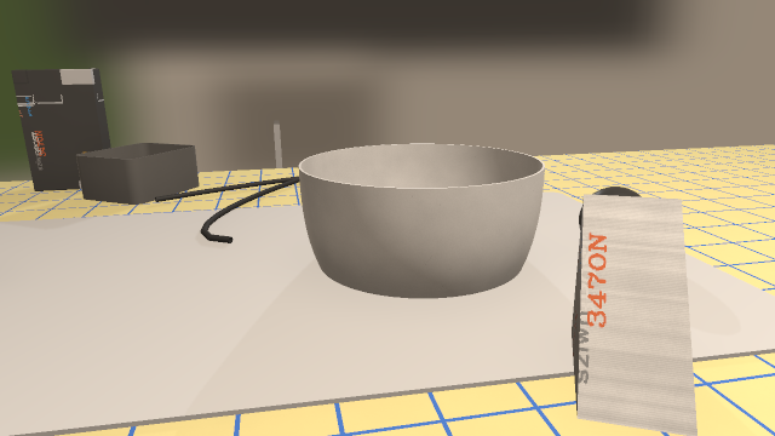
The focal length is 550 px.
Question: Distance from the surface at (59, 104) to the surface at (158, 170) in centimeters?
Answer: 14.4

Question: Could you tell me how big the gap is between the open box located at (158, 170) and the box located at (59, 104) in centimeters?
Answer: 1.3

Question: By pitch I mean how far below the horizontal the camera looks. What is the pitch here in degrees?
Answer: 16

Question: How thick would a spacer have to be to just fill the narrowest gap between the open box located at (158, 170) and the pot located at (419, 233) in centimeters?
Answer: 24.3

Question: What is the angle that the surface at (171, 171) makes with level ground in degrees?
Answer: 90

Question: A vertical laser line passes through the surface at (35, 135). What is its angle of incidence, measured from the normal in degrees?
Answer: 90

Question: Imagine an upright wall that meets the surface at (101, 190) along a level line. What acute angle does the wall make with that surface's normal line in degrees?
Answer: 90

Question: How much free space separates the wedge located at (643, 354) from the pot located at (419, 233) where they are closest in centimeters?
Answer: 5.4

